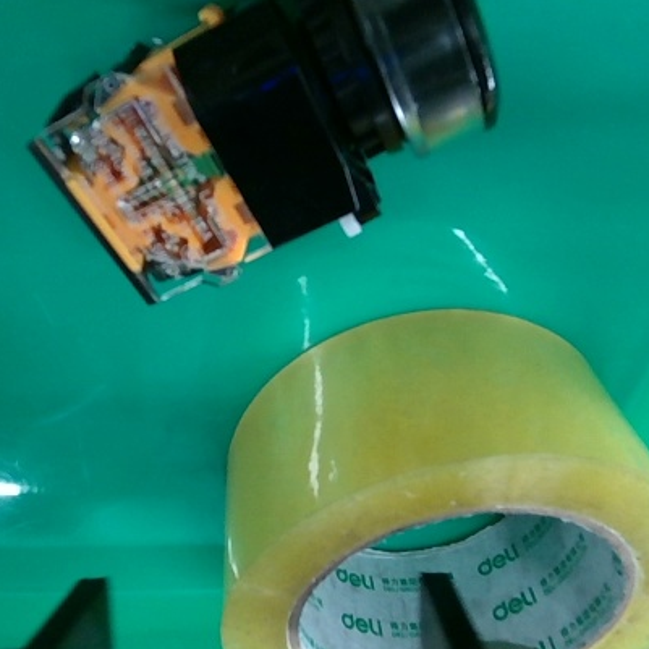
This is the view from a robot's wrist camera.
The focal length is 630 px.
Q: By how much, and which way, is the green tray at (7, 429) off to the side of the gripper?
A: left 6.5cm
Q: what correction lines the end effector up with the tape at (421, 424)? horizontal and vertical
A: right 3.3cm, up 5.3cm
